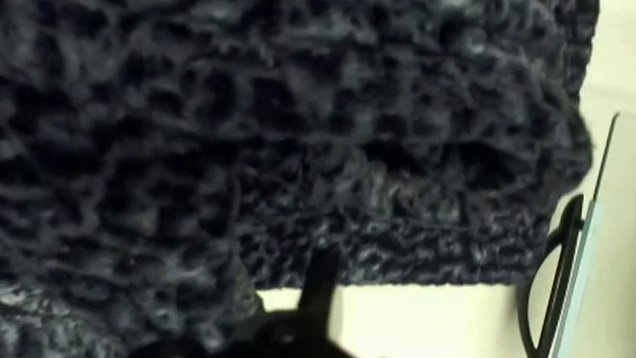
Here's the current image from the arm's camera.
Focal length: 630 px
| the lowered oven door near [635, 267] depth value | 434 mm |
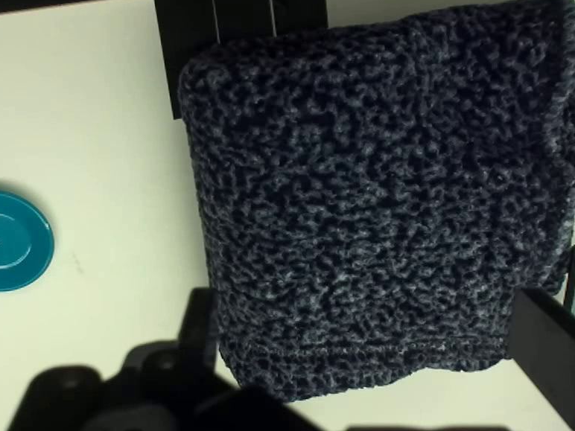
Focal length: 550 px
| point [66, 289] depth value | 512 mm |
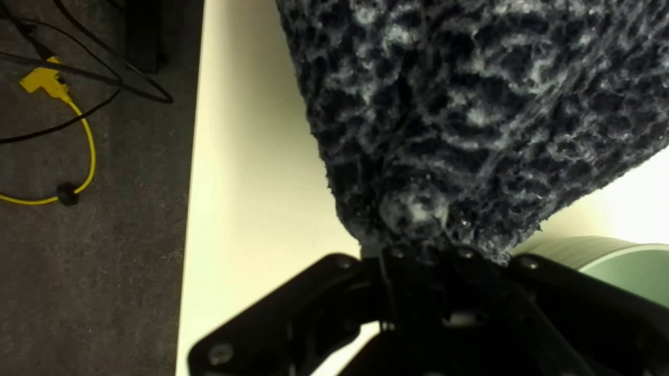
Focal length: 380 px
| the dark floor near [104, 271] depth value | 1136 mm |
